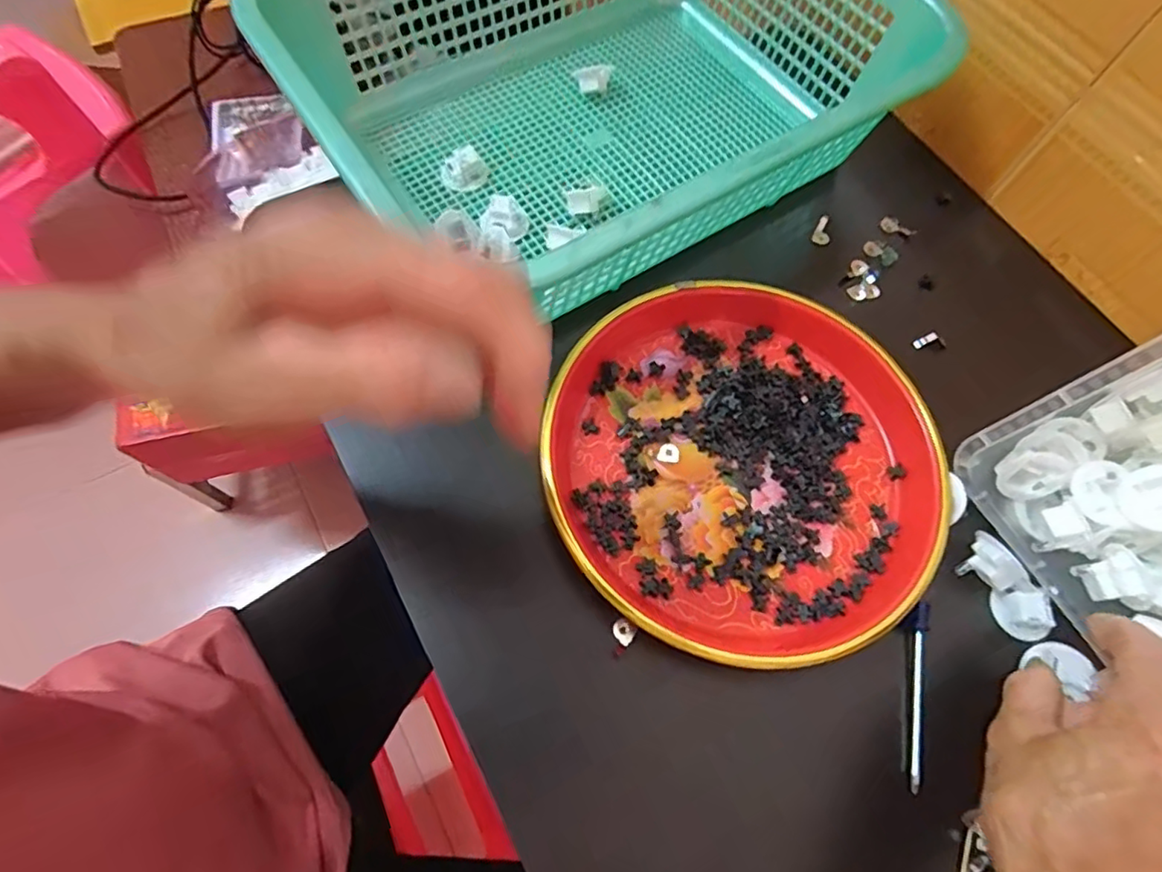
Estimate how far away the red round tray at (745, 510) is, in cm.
33.2
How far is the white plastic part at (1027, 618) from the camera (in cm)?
31.4
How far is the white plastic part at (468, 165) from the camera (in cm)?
40.6
